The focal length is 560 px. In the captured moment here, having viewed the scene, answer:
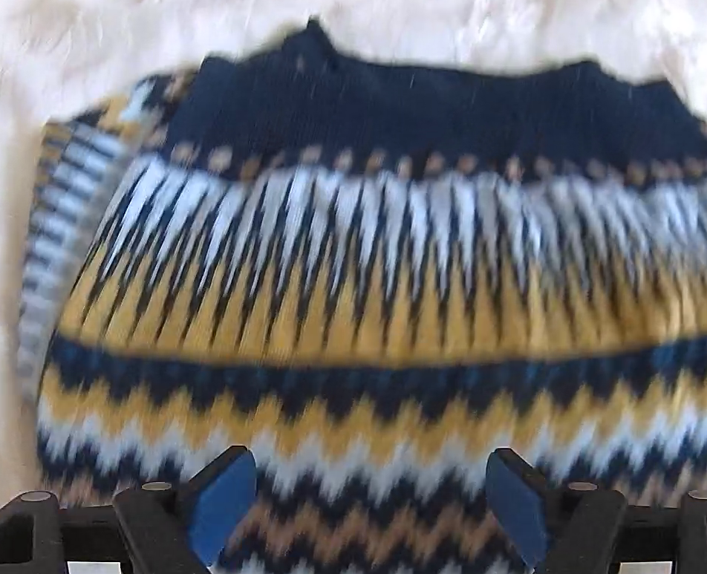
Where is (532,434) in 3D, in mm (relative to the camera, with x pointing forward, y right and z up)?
(180, 62, -50)

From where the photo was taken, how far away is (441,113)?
0.25 metres

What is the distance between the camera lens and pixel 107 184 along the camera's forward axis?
0.22 meters

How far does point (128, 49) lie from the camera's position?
27.2 centimetres

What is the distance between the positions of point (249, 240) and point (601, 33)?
0.838 feet

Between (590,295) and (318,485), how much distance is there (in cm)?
12.8

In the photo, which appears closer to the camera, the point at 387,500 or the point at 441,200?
the point at 387,500

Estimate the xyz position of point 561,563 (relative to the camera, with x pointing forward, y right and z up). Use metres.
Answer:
(0.067, 0.029, -0.039)

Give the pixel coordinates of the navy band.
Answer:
[422, 111]

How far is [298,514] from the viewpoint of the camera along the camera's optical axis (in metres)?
0.17

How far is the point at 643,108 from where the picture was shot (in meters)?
0.26

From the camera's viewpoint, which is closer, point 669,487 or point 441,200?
point 669,487

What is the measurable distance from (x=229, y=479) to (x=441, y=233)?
0.456 feet

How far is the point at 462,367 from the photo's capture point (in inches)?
7.52

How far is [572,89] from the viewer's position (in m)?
0.27

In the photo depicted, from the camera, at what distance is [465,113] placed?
254 mm

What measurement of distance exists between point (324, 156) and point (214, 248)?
0.210 ft
